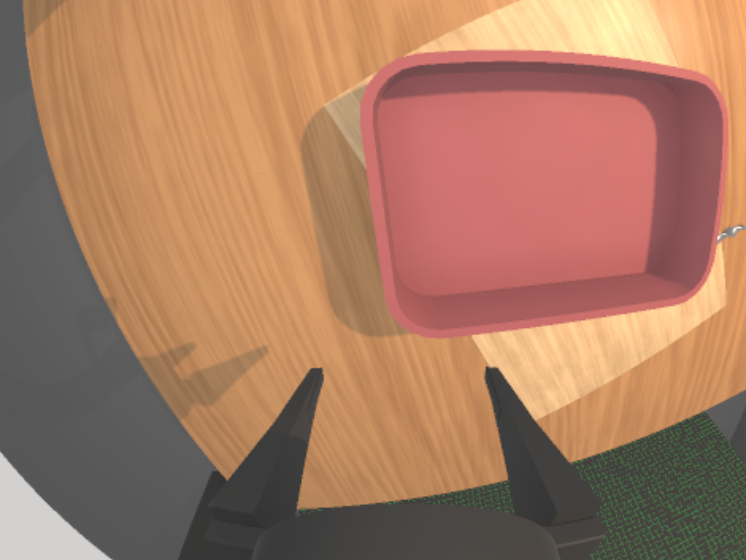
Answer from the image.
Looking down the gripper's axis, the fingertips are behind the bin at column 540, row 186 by 16.2 cm.
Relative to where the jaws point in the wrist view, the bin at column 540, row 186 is 5.1 cm up.
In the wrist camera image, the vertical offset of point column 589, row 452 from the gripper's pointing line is 27.6 cm down.
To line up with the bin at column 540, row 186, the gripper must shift right.
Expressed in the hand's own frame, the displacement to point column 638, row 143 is 19.3 cm to the right, 9.5 cm up and 16.0 cm forward.
